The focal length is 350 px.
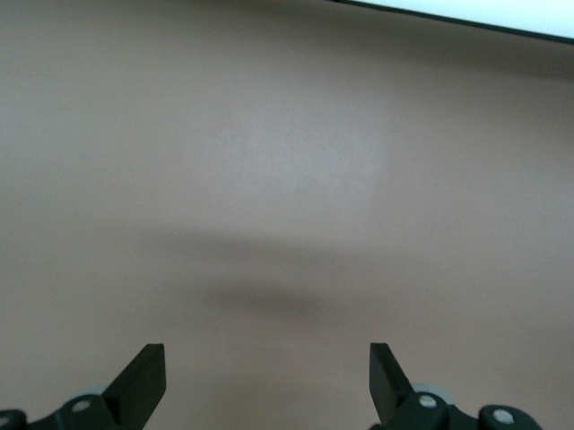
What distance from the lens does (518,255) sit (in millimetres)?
521

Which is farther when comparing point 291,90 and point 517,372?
point 517,372

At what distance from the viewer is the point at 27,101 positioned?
18.96 inches

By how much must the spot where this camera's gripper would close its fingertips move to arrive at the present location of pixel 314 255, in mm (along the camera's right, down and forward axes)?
(46, -8, 347)

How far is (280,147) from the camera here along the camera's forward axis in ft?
1.633

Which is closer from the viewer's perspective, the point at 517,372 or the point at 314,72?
the point at 314,72

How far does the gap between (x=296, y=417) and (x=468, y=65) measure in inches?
22.91

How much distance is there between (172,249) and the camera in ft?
1.653

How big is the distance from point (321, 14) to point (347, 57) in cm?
7.0

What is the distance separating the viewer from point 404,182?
50.7 cm

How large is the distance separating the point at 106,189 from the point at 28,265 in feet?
0.526

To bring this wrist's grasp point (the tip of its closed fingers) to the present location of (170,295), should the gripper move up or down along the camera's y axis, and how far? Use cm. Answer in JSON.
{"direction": "down", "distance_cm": 5.0}

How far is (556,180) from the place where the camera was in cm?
51.4

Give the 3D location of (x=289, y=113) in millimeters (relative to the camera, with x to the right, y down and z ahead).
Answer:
(-1, -150, 494)

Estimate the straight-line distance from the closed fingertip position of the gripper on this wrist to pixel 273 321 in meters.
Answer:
0.363

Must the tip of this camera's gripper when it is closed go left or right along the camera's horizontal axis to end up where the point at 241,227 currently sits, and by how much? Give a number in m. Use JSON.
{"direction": "left", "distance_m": 0.059}

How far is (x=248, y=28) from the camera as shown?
483mm

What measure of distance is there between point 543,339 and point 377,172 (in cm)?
36.8

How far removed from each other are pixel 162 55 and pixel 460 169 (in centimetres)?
45.7

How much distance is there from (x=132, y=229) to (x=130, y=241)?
17 mm

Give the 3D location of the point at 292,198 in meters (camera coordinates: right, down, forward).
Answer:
(0.004, -0.030, 0.504)

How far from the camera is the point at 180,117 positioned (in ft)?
1.608

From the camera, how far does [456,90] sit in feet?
1.637

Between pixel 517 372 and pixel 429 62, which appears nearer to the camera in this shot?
pixel 429 62

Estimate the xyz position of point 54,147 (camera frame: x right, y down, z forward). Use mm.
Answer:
(-333, -101, 487)
